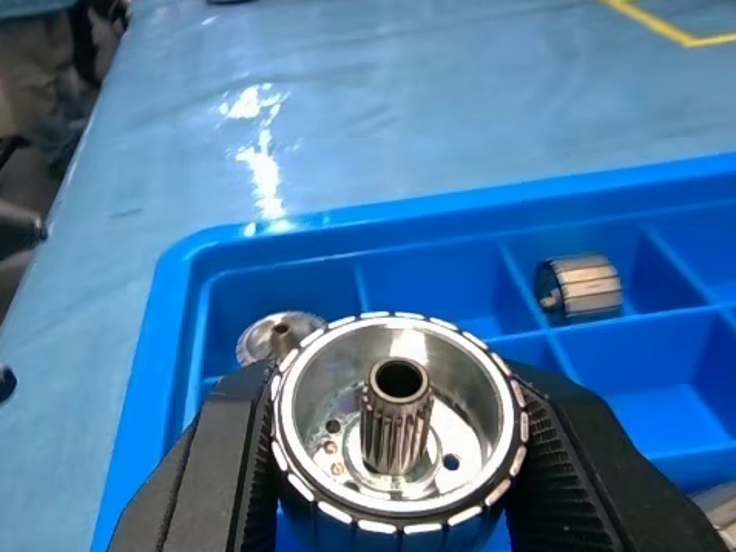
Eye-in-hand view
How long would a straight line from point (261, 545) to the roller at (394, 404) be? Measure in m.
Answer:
0.023 m
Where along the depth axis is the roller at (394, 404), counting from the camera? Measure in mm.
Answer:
75 mm
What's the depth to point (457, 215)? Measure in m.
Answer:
0.224 m
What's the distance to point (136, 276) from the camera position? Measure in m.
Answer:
0.326 m
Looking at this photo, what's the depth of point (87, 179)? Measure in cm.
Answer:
42.9 cm
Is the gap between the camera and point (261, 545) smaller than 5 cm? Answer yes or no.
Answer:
no
